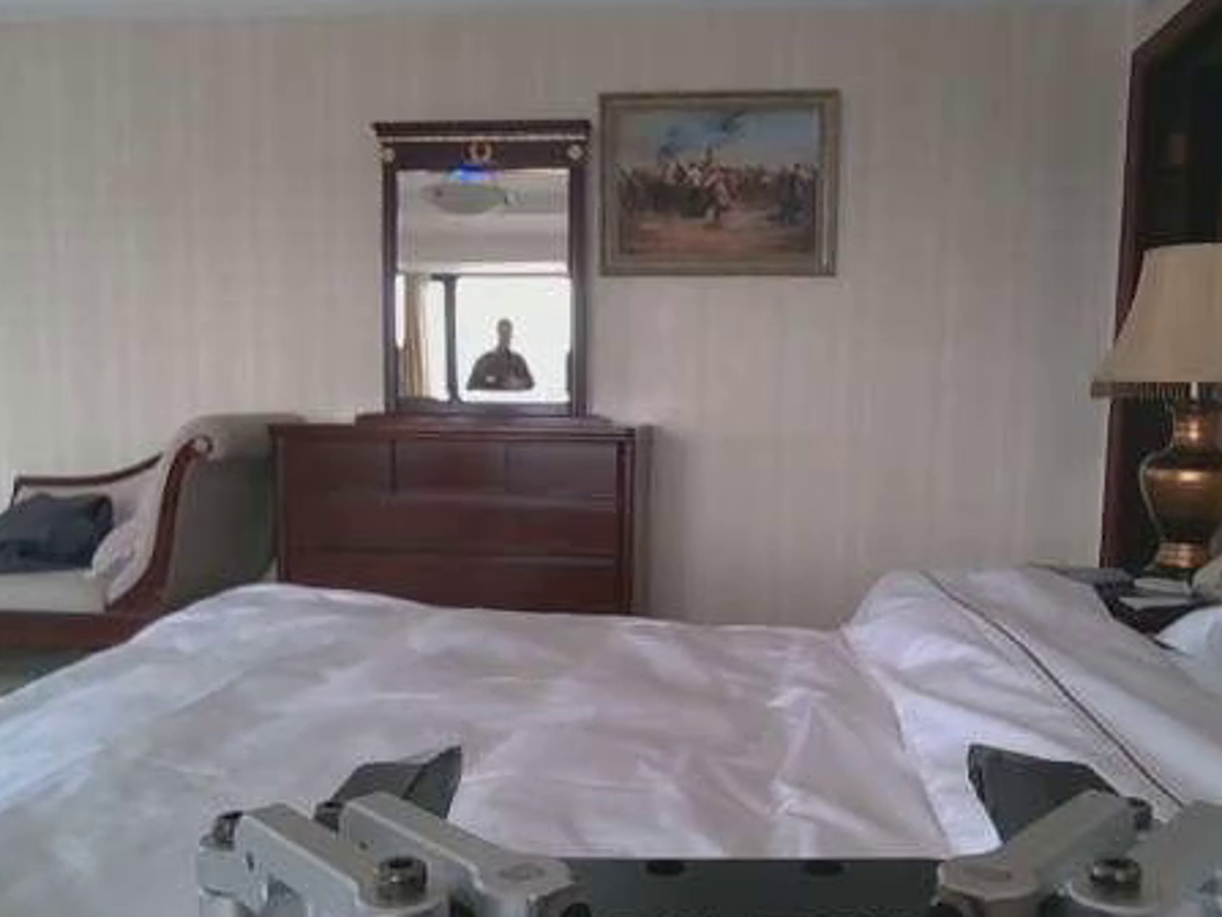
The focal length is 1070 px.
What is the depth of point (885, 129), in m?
3.517
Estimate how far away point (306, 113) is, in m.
3.671
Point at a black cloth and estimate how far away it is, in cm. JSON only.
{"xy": [53, 533], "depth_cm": 333.6}
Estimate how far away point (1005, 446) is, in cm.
360.7
